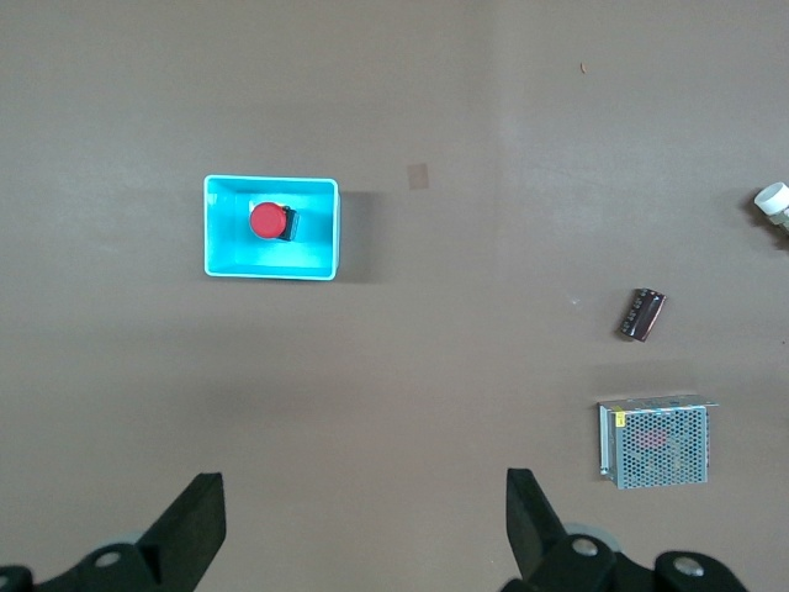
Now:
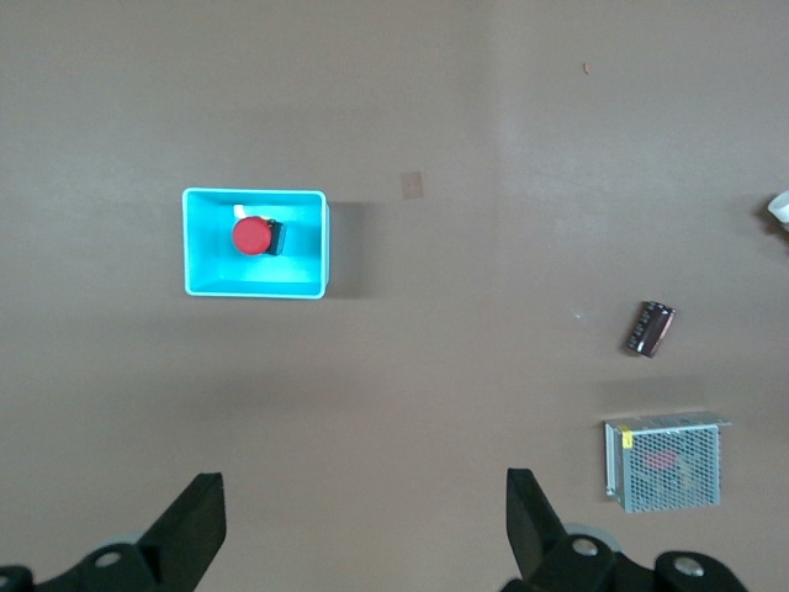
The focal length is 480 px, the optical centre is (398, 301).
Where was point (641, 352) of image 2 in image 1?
[634, 336]
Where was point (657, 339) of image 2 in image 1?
[649, 324]
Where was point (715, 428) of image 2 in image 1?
[703, 409]
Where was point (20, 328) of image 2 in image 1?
[46, 308]
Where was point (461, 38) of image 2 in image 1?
[466, 39]
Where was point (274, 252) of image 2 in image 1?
[287, 237]
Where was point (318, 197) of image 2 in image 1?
[331, 186]
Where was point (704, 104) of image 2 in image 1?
[694, 102]
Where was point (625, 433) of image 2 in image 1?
[618, 413]
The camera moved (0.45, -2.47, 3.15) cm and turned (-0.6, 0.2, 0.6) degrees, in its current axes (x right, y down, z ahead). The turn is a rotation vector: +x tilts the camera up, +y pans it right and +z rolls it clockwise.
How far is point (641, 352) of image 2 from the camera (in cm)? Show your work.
Match in image 1: (634, 336)
Lens distortion: small
Corrected for the turn = (634, 336) rotated by (0.6, -0.2, -0.6) degrees = (632, 328)
Disparity in y = 328 - 352 = -24 px
Pixels from centre = 328 - 301 = 27 px
Depth = (focal length · move down - pixels from centre · move ahead) / disparity = (480 · (-2.47) - 27 · 3.15) / (-24) = (-1185.6 - 85.05) / (-24) = -1270.65 / (-24) = 52.9 cm
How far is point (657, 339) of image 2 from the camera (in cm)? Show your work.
Match in image 1: (649, 324)
Lens distortion: small
Corrected for the turn = (649, 324) rotated by (0.6, -0.2, -0.6) degrees = (647, 316)
Disparity in y = 316 - 339 = -23 px
Pixels from centre = 316 - 301 = 15 px
Depth = (focal length · move down - pixels from centre · move ahead) / disparity = (480 · (-2.47) - 15 · 3.15) / (-23) = (-1185.6 - 47.25) / (-23) = -1232.85 / (-23) = 53.6 cm
